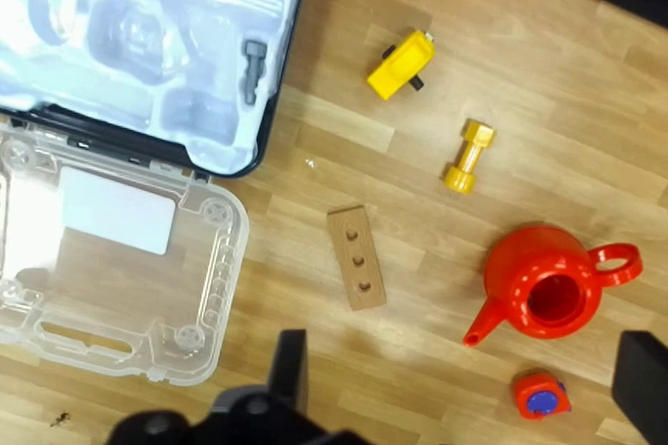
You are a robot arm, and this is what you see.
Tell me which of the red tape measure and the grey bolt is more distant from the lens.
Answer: the red tape measure
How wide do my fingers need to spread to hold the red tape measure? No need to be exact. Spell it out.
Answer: five centimetres
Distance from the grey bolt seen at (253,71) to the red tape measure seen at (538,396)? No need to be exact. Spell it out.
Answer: forty-five centimetres
